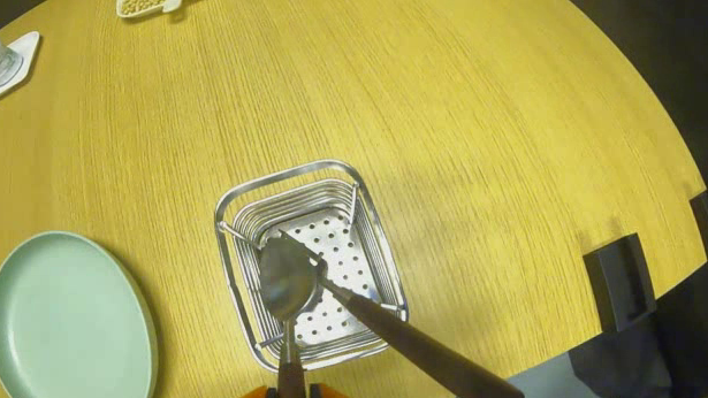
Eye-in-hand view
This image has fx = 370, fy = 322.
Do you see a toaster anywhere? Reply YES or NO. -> NO
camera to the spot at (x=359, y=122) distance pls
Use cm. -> 31.1 centimeters
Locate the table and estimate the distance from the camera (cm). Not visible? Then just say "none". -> (x=357, y=81), 32.6 centimeters
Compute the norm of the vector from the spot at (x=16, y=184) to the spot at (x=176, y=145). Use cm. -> 21.7 centimeters
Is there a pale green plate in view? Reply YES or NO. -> YES
